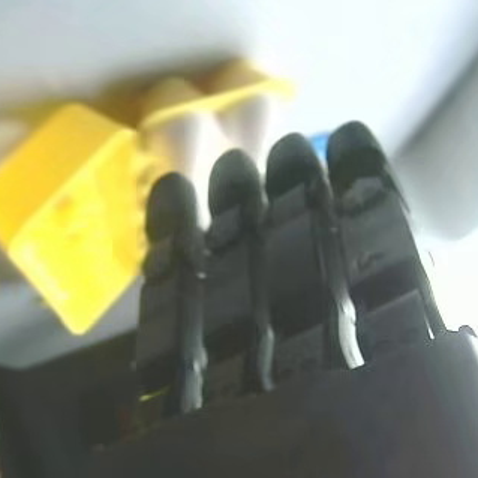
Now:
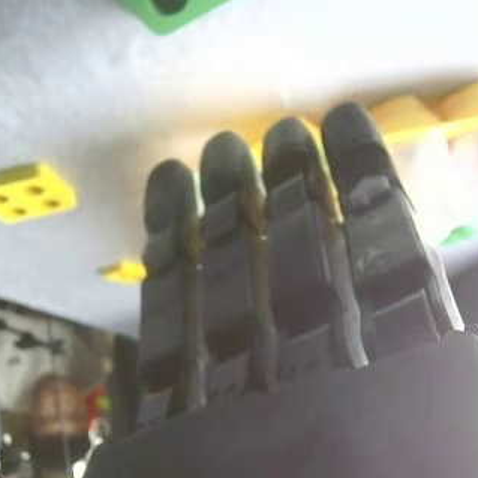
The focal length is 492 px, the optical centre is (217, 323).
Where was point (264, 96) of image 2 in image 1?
[31, 82]
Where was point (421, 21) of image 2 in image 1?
[155, 2]
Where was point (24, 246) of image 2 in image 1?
out of view
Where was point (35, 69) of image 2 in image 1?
out of view
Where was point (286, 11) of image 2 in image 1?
out of view
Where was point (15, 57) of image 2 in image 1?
out of view
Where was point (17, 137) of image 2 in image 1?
out of view
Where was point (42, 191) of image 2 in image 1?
out of view
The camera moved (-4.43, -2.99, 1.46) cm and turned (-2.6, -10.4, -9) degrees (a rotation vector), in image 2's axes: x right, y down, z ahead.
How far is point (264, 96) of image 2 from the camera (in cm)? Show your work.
Same point in image 1: (31, 82)
Lens distortion: small
Without the rotation = (31, 82) rotated by (2.6, 10.4, 9) degrees = (164, 46)
Disparity in x = 164 − 264 = -100 px
Pixels from centre = 164 − 217 = -53 px
Depth = (focal length × move right − pixels from centre × move ahead) ÷ disparity = (492 × (-4.43) − (-53) × 1.46) ÷ (-100) = (-2179.56 − (-77.38)) ÷ (-100) = -2102.18 ÷ (-100) = 21.0 cm
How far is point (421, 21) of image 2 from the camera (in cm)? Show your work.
Same point in image 1: (155, 2)
Lens distortion: small
Without the rotation = (155, 2) rotated by (2.6, 10.4, 9) degrees = (298, -31)
Disparity in x = 298 − 421 = -123 px
Pixels from centre = 298 − 217 = 81 px
Depth = (focal length × move right − pixels from centre × move ahead) ÷ disparity = (492 × (-4.43) − 81 × 1.46) ÷ (-123) = (-2179.56 − 118.26) ÷ (-123) = -2297.82 ÷ (-123) = 18.7 cm
